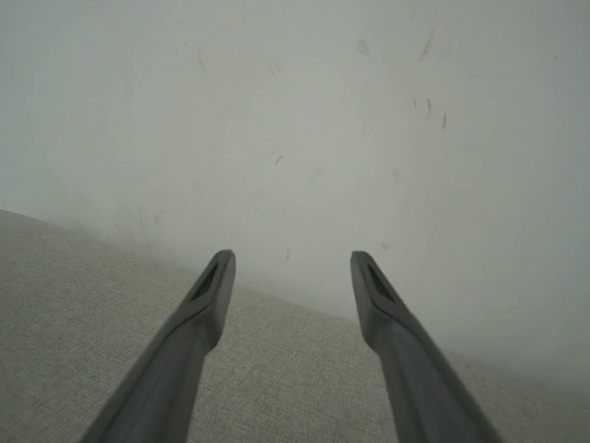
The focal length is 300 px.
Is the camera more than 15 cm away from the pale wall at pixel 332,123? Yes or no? yes
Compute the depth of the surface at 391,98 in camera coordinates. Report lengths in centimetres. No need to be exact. 30 cm
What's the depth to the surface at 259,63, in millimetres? 339 mm
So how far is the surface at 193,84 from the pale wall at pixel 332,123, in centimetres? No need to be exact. 19 cm
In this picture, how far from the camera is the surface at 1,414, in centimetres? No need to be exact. 15 cm
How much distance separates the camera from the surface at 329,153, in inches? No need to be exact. 14 in
